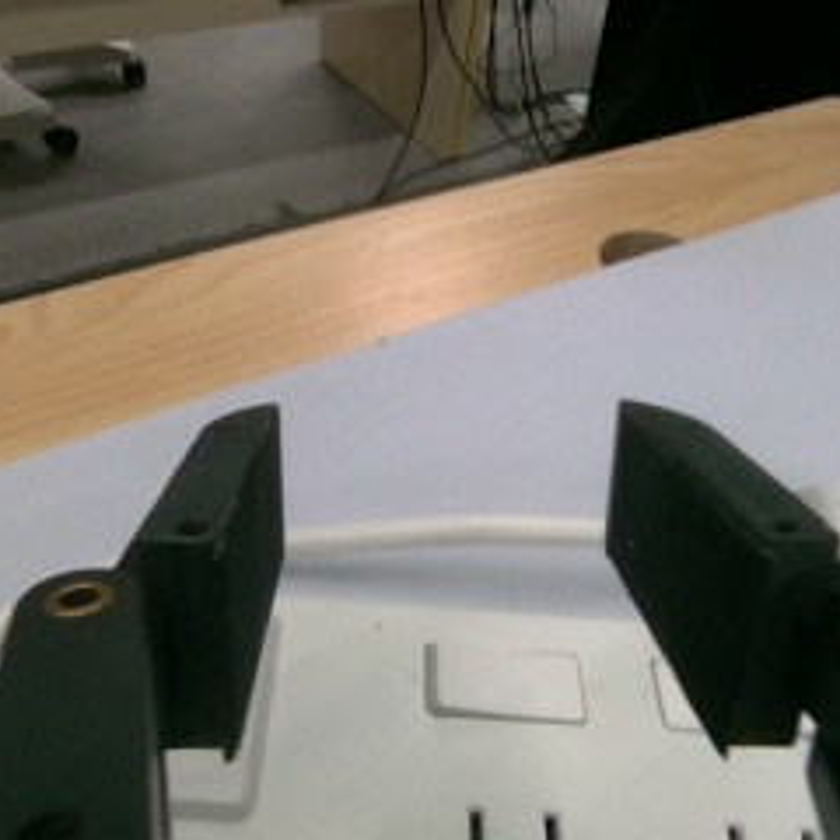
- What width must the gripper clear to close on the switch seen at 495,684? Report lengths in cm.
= 1.2
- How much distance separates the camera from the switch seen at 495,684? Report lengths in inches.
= 5.6
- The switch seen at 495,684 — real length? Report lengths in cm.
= 2.9
